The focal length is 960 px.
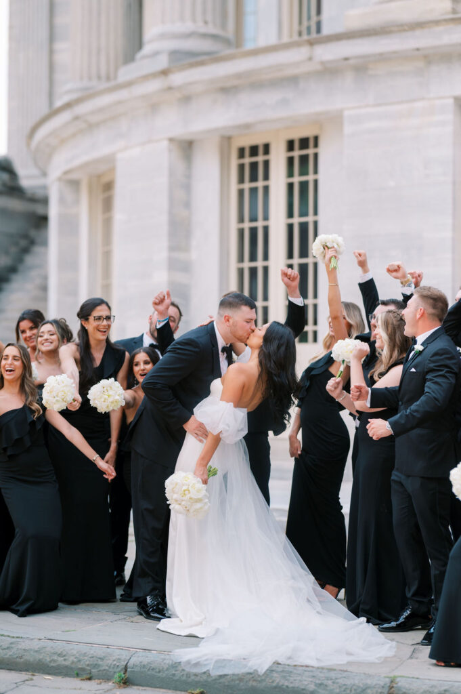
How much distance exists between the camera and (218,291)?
13.0m

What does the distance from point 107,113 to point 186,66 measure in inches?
73.3

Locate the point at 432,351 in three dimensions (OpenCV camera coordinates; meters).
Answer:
(1.12, 0.02, 5.36)

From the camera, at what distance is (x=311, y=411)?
6.70 metres

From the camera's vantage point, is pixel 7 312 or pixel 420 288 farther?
pixel 7 312

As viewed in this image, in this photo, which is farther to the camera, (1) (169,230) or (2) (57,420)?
(1) (169,230)

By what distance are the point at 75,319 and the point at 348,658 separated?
37.5ft

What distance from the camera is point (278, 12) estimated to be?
47.4 feet

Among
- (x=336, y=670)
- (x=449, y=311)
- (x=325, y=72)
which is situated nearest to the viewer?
(x=336, y=670)

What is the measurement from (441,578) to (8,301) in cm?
1480

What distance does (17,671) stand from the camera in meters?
5.27

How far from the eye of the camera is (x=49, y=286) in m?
16.2

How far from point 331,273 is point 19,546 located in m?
2.71

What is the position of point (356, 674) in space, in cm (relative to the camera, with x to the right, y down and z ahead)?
(61, 159, 467)

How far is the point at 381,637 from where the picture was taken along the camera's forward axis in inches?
204

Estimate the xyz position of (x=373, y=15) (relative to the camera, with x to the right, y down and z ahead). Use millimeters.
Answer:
(1669, -3873, 11242)

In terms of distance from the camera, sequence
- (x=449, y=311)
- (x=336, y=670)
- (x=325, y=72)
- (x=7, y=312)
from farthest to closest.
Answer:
(x=7, y=312) → (x=325, y=72) → (x=449, y=311) → (x=336, y=670)

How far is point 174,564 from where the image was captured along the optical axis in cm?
588

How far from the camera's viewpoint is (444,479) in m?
5.35

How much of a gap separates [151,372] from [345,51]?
6.54 metres

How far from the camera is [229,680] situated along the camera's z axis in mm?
4781

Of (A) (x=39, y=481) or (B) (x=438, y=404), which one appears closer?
(B) (x=438, y=404)

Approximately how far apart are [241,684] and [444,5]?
8562 millimetres
